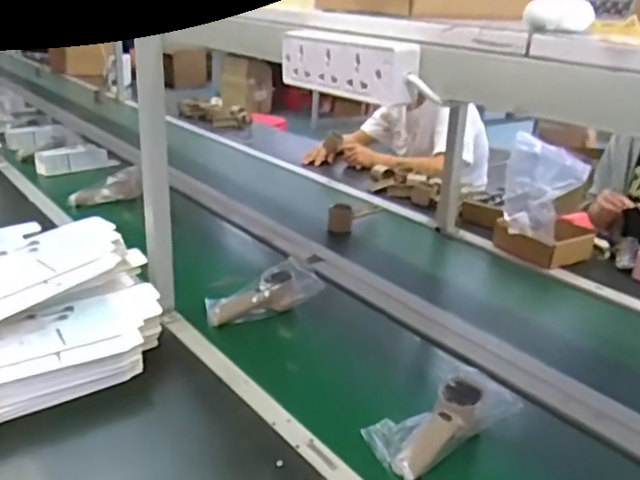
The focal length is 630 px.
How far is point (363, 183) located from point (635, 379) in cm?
104.9

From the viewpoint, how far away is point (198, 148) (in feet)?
6.906

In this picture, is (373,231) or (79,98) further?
(79,98)

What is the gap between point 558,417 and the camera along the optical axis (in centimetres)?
84.0

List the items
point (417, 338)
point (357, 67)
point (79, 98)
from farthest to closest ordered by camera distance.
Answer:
point (79, 98) → point (417, 338) → point (357, 67)

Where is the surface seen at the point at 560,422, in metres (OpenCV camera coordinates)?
(0.316, 0.240, 0.827)

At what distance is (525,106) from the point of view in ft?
1.503

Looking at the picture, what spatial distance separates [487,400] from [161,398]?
437mm

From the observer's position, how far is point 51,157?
67.24 inches

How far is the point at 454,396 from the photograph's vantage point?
78.6cm

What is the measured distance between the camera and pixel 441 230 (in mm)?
1451

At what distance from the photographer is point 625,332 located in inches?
45.00

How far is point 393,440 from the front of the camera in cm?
77.4

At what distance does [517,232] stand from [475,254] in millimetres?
121

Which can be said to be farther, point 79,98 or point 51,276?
point 79,98

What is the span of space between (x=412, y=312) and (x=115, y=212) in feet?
2.698

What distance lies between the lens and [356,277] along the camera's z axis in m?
1.237

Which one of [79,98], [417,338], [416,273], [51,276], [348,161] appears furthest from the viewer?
[79,98]

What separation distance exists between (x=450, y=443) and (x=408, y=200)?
95.2 centimetres

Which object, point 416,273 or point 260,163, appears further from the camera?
point 260,163

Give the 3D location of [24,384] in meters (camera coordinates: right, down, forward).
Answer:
(-0.372, 0.182, 0.792)

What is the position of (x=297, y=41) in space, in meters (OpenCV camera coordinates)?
(-0.021, -0.191, 0.606)

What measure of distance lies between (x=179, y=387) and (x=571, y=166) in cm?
89.2
